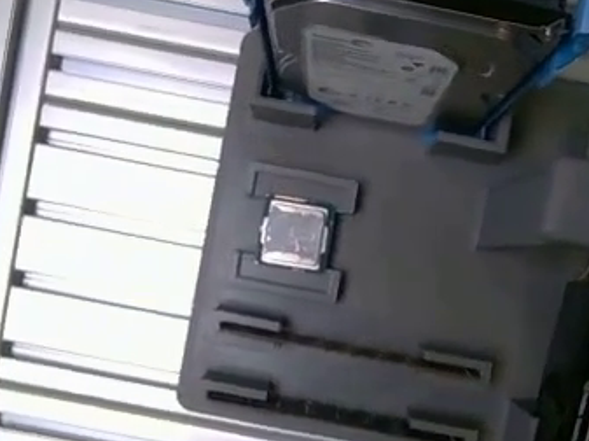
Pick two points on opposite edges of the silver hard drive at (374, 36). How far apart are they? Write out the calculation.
True size ~ 11.1 cm
Endpoints: (249, 8), (554, 77)
Size in the image = sqrt((554 - 249)**2 + (77 - 8)**2) = 313 px
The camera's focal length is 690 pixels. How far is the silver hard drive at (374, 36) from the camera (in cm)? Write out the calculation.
Depth = focal length * true size / size in the image = 690 * 11.1 / 313 = 24.5 cm
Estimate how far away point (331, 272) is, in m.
0.358
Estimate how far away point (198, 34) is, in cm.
36.8
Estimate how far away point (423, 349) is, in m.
0.368
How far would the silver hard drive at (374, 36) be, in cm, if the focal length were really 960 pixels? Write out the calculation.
Depth = focal length * true size / size in the image = 960 * 11.1 / 313 = 34.0 cm
